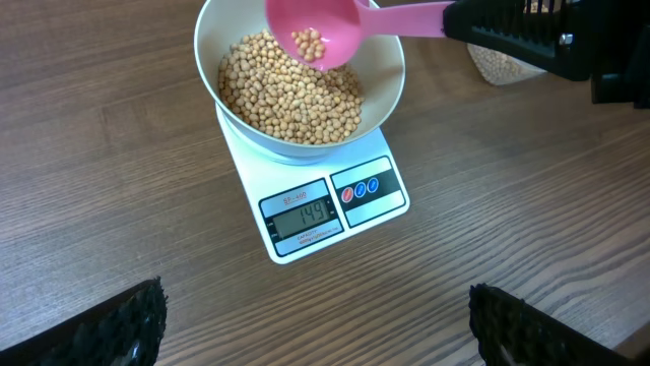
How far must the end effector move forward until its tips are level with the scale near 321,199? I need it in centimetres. approx. 20.6 centimetres
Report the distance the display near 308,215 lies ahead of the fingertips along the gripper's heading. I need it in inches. approx. 7.7 inches
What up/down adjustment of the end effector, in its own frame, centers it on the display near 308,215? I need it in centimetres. down 9.1 centimetres
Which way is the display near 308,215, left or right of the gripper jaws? left
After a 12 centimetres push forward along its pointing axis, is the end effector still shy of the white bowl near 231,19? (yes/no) yes
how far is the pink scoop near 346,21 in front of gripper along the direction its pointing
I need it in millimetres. approx. 186 millimetres
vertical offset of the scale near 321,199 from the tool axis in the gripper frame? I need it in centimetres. down 8.1 centimetres
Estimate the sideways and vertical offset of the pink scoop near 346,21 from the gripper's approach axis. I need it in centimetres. right 1.5 centimetres, then up 7.3 centimetres
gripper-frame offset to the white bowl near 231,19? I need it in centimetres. left 8.1 centimetres, then up 7.4 centimetres, then forward 24.0 centimetres
